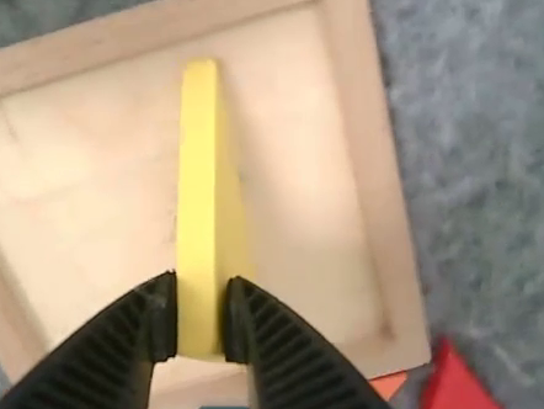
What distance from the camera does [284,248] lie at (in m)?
0.166

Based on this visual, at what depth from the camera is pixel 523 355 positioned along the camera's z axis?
0.644 ft

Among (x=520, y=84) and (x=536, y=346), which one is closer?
(x=520, y=84)

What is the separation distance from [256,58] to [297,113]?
0.018 meters

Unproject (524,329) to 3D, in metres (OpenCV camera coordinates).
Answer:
(0.082, 0.041, 0.192)

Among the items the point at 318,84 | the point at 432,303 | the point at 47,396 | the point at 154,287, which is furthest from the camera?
the point at 432,303

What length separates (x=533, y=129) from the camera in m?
0.164

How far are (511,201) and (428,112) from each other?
0.039 meters

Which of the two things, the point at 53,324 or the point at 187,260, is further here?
the point at 53,324

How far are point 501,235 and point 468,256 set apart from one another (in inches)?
0.44

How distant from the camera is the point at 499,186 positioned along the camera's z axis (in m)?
0.169

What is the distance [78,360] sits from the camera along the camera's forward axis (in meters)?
0.095

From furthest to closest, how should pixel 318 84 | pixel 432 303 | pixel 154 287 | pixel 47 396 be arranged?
pixel 432 303, pixel 318 84, pixel 154 287, pixel 47 396

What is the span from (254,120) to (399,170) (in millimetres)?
44

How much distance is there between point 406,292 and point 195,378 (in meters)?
0.072

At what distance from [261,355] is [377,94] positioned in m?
0.081

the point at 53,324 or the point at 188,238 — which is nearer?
the point at 188,238

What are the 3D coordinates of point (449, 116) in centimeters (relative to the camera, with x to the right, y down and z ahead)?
(4.8, -2.4, 15.8)

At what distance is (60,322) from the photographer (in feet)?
0.538

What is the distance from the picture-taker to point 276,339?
104 millimetres

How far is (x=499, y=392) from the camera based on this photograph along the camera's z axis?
0.202 metres

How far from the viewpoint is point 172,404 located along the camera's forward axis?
17.8cm

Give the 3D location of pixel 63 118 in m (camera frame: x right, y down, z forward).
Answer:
(-0.055, -0.023, 0.144)
